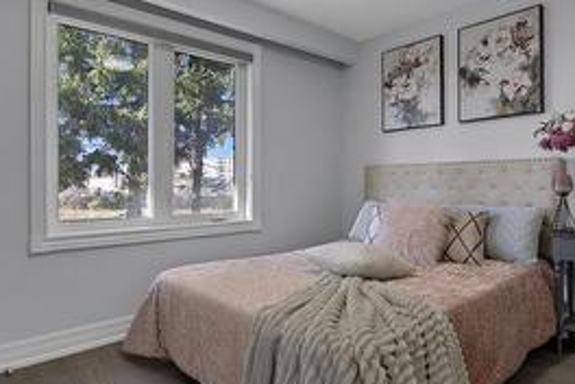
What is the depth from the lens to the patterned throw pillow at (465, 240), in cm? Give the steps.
Edges: (465, 210), (465, 264)
Actual span across the view ≈ 33.8 cm
Apparent span = 264 − 210 = 54 px
Focal length ≈ 400 px
Depth = focal length × actual span / apparent span = 400 × 33.8 / 54 = 250.4 cm
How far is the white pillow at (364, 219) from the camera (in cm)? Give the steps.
Edges: (375, 200), (358, 241)
Actual span across the view ≈ 34.7 cm
Apparent span = √((375 − 358)² + (241 − 200)²) = 44 px
Depth = focal length × actual span / apparent span = 400 × 34.7 / 44 = 315.5 cm
